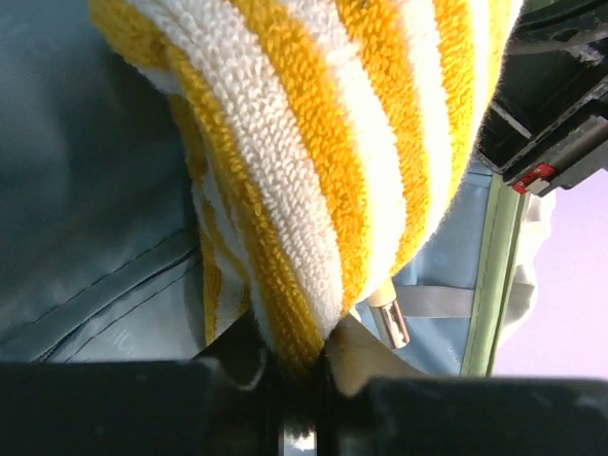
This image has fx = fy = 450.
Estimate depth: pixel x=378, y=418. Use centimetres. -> 3.1
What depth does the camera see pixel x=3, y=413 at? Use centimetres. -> 3.1
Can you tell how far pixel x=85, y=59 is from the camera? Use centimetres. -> 10.1
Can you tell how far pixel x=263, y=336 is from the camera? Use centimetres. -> 8.8
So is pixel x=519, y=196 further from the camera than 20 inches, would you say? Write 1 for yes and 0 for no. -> 0
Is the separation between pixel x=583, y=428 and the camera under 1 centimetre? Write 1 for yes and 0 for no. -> 0
